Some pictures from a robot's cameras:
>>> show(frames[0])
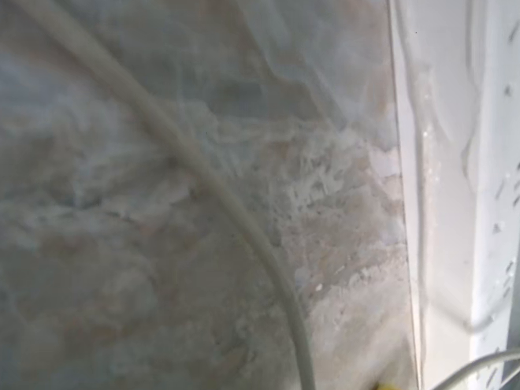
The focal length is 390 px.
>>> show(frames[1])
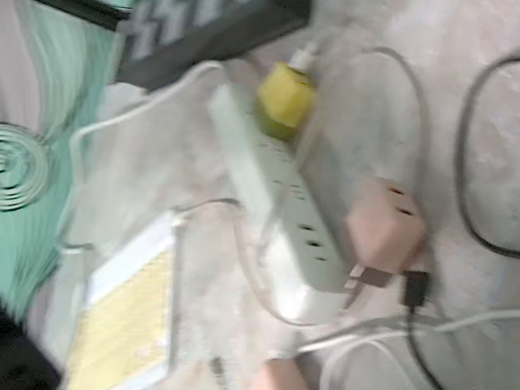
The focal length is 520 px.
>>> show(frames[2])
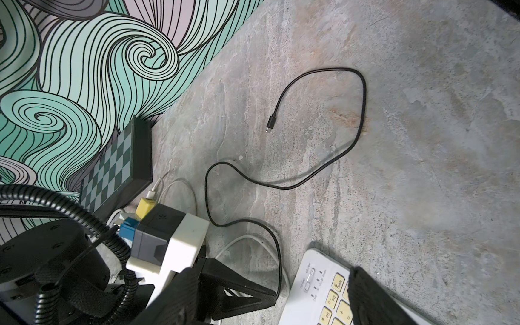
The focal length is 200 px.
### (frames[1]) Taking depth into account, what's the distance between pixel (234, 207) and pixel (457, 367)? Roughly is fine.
About 10 in apart.

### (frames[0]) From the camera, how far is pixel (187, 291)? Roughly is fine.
Depth: 3 in.

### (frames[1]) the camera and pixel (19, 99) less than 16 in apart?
nope

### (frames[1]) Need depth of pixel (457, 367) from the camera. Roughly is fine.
It's roughly 11 in from the lens.

